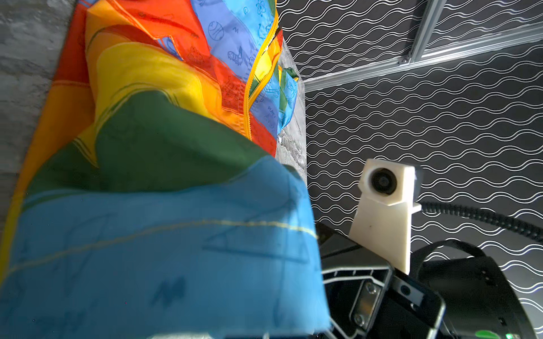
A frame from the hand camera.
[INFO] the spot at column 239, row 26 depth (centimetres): 24.0
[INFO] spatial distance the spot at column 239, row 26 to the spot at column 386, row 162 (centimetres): 22.5
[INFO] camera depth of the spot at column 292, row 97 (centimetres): 41.6
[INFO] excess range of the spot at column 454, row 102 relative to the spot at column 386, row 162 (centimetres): 45.9
